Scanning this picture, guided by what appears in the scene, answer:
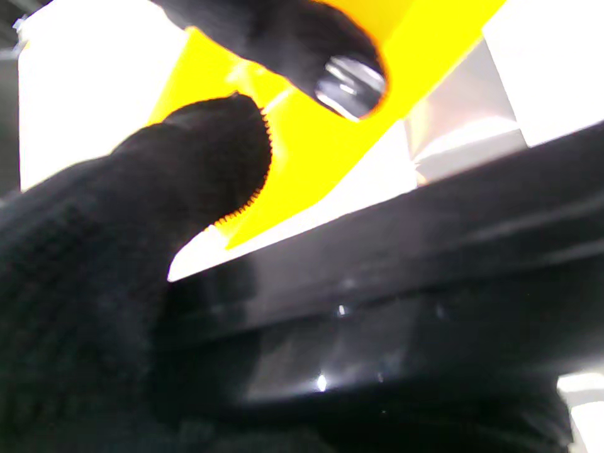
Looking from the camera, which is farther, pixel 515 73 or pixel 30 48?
pixel 30 48

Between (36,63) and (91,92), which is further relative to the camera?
(36,63)

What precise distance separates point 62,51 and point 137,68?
0.319 metres

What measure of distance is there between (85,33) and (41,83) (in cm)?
19.6

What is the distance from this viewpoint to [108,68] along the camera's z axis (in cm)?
93.4

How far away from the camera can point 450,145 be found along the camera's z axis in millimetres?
560

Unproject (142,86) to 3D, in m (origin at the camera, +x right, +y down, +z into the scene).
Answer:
(-0.380, -0.336, 0.869)

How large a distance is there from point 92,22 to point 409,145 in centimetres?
95.4

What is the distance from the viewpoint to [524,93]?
456 millimetres

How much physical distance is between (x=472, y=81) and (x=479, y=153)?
0.416ft

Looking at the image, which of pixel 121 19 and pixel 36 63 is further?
pixel 36 63

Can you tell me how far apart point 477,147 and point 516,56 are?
141 mm

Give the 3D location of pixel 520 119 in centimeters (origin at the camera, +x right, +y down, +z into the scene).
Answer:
(34.1, -16.8, 50.6)

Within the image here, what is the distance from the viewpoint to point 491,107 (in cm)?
54.4

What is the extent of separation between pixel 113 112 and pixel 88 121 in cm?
8.9

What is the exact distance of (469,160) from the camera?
0.547m

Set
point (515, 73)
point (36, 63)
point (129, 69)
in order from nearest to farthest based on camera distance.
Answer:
1. point (515, 73)
2. point (129, 69)
3. point (36, 63)

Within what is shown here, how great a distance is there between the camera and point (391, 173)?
59.1cm

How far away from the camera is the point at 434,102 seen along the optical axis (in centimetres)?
57.9

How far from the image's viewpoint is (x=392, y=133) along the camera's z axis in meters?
0.600

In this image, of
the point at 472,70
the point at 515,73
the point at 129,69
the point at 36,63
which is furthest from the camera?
the point at 36,63

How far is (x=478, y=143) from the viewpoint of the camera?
544 mm

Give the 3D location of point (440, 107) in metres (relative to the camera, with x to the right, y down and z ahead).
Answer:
(0.239, -0.205, 0.574)
